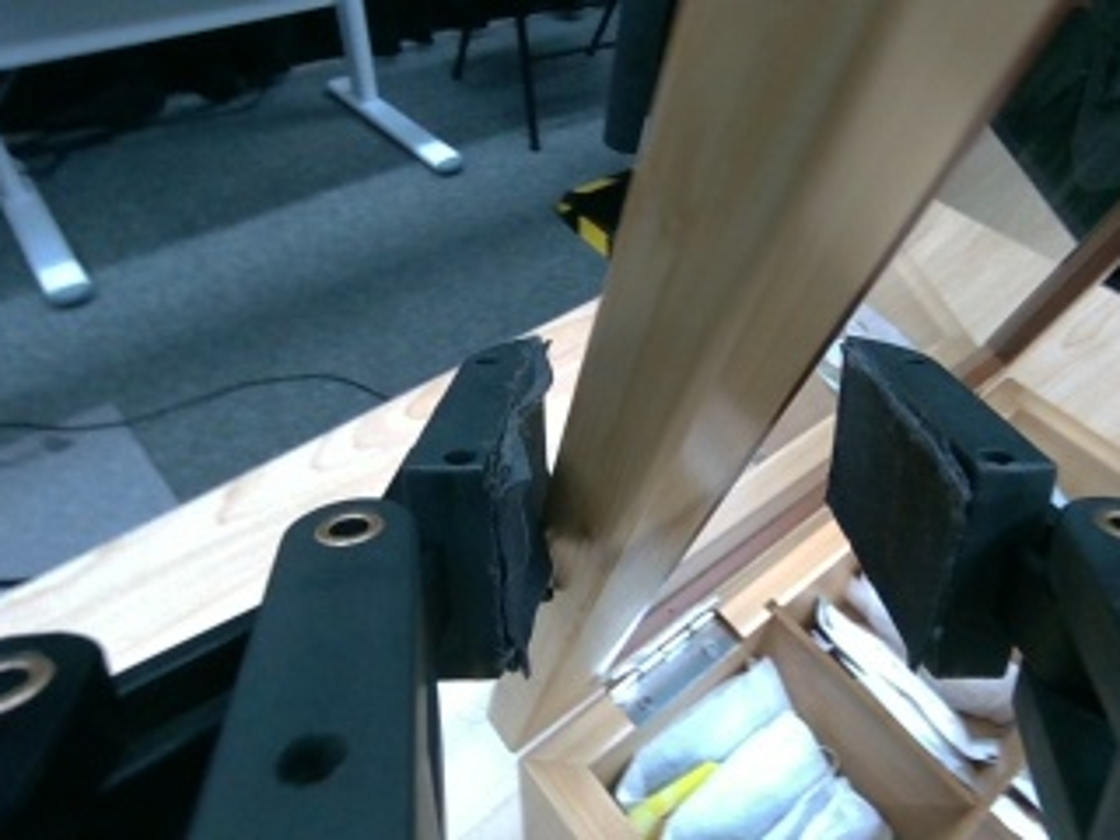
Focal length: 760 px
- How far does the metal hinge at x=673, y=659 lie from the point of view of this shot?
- approximately 20.3 cm
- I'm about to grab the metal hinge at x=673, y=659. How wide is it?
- approximately 1.5 cm
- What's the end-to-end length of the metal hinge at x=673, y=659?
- approximately 3.6 cm
